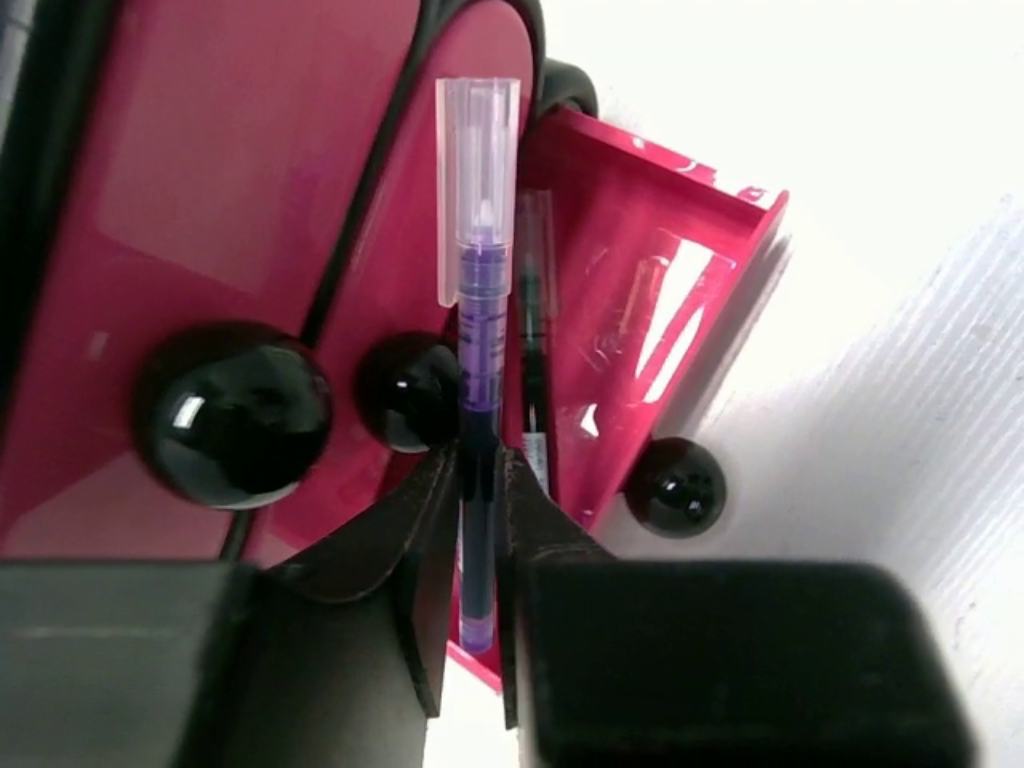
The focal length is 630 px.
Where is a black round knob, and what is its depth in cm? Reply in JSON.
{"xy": [232, 396], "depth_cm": 9.3}
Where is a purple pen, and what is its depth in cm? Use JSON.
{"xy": [477, 111], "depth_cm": 11.2}
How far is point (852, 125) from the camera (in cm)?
19.8
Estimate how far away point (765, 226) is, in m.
0.157
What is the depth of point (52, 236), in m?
0.078
